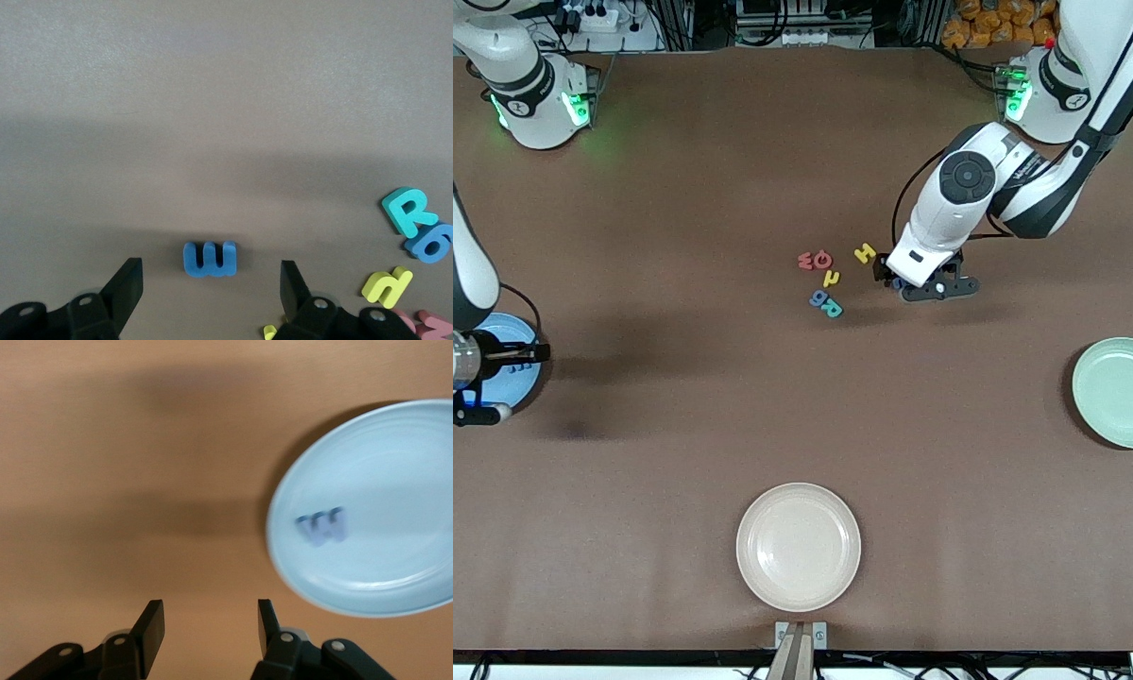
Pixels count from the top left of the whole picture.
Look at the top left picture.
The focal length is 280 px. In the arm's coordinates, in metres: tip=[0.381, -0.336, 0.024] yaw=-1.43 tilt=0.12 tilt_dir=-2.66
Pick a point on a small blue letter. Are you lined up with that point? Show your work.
Small blue letter: pixel (210, 259)
Spot straight below the gripper: (212, 255)
Offset right in the image ≈ -0.001 m
Offset up in the image ≈ -0.003 m
Image right, in the arm's axes = (cos(yaw), sin(yaw)) = (cos(-1.43), sin(-1.43)) = (0.140, -0.990)
Image up, in the arm's axes = (-sin(yaw), cos(yaw)) = (0.990, 0.140)
Move = offset right × image right + offset up × image up = -0.001 × (0.140, -0.990) + (-0.003) × (0.990, 0.140) = (-0.003, 0.001) m
New position = tip + move = (0.381, -0.336) + (-0.003, 0.001) = (0.378, -0.335) m
Distance to move = √((-0.003)² + 0.001²) = 0.003 m
Lined up (within 0.02 m)? 0.003 < 0.02, so yes
